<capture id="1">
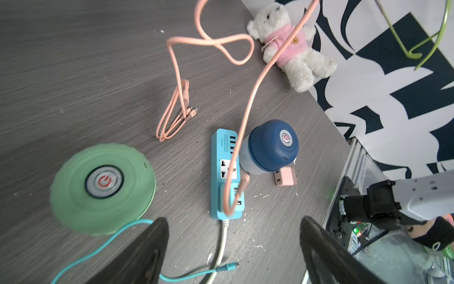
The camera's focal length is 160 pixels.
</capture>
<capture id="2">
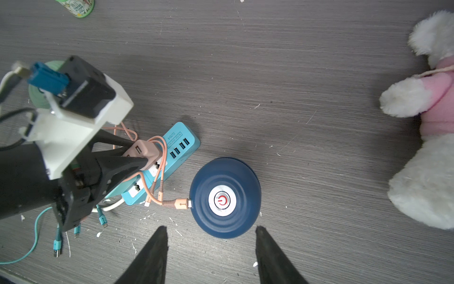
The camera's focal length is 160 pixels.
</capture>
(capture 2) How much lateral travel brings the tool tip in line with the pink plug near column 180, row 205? 43 millimeters left
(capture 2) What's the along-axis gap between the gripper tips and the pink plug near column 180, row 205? 66 millimeters
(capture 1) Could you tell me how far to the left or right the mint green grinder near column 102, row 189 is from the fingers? 115 millimeters left
